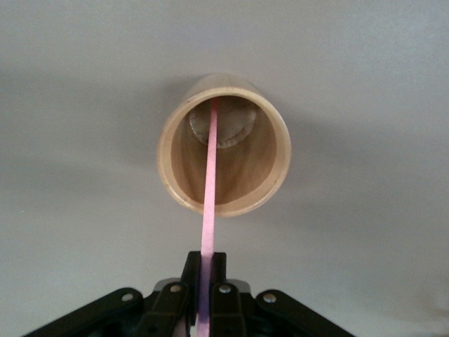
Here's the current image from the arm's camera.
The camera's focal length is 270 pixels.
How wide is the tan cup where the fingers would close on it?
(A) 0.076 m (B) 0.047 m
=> A
